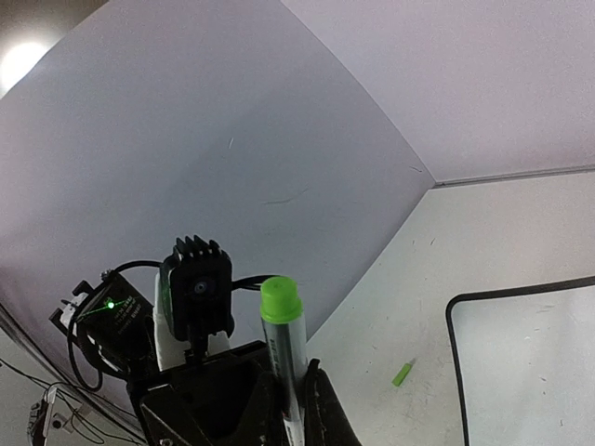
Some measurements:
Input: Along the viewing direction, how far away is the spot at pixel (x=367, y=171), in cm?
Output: 81 cm
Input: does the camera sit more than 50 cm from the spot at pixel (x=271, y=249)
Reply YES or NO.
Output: YES
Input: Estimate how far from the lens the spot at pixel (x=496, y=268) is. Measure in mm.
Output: 460 mm
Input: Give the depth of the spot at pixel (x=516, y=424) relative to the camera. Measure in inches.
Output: 8 in
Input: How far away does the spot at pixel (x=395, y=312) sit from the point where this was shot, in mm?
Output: 586 mm
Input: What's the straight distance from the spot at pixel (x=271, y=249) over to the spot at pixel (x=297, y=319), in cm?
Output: 66 cm
